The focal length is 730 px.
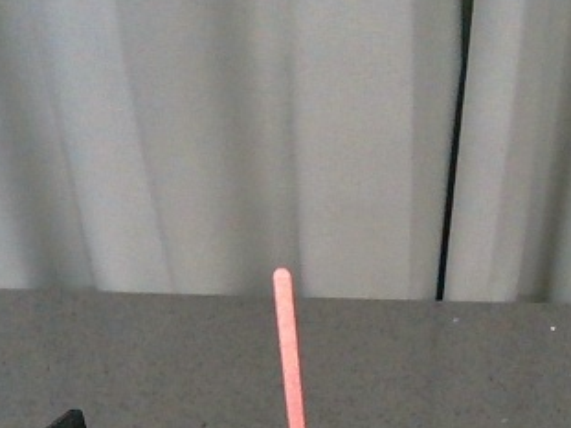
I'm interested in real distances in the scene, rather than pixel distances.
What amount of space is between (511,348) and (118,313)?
1.104ft

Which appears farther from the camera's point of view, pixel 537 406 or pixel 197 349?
pixel 197 349

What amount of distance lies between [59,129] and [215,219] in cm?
15.9

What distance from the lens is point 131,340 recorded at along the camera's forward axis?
606mm

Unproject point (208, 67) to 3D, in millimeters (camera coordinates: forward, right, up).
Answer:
(580, -59, 113)

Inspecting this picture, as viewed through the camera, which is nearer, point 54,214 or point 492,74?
point 492,74

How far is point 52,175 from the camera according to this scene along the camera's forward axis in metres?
0.682

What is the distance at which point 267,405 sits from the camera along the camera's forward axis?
528mm

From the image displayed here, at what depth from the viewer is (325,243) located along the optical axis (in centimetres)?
64.1

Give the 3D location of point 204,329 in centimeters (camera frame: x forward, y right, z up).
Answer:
(61.8, -6.8, -9.9)

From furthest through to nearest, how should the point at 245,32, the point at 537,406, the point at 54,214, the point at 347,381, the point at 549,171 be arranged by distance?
the point at 54,214
the point at 549,171
the point at 245,32
the point at 347,381
the point at 537,406

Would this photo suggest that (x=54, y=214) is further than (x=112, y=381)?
Yes

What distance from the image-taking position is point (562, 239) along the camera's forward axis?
2.123 ft

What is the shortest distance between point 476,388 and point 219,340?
0.688 ft

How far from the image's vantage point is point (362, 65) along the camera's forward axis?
557mm

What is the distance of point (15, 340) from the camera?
24.12 inches

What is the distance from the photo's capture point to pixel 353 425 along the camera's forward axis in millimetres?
507

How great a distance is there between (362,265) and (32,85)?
1.058 feet

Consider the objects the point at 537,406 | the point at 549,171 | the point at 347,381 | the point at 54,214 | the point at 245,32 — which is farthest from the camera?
the point at 54,214

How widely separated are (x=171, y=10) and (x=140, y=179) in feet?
0.469

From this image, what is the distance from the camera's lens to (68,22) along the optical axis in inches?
22.41

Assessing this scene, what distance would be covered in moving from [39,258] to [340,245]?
0.288 meters

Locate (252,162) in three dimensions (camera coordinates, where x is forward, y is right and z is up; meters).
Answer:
(0.638, -0.028, 0.043)
